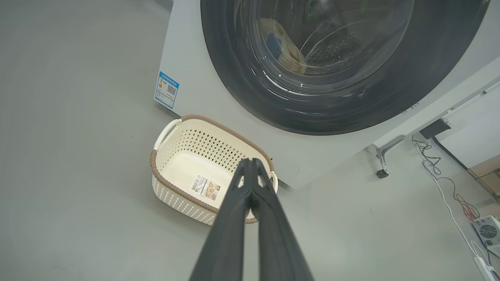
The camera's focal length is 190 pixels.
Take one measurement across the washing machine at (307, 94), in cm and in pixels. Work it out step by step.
Actual span ≈ 74.2 cm
Edges: (154, 94), (444, 94)
Apparent span = 444 - 154 = 290 px
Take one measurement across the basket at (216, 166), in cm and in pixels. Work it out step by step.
Actual span ≈ 24.6 cm
Edges: (189, 216), (235, 132)
Apparent span = √((235 - 189)² + (216 - 132)²) = 96 px
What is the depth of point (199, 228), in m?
0.483
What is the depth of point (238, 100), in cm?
48.5
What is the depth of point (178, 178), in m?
0.532
